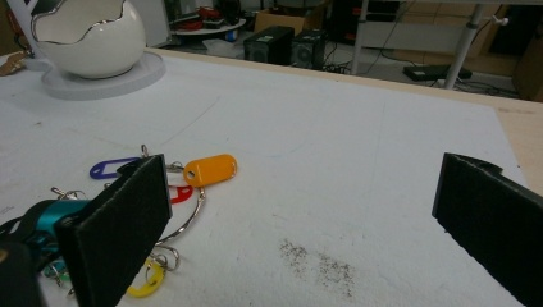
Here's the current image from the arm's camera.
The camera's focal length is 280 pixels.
<question>How long is the orange tag at <208, 170>, as best you can tell? Reply in plain English.</question>
<answer>I'd guess 0.043 meters.</answer>
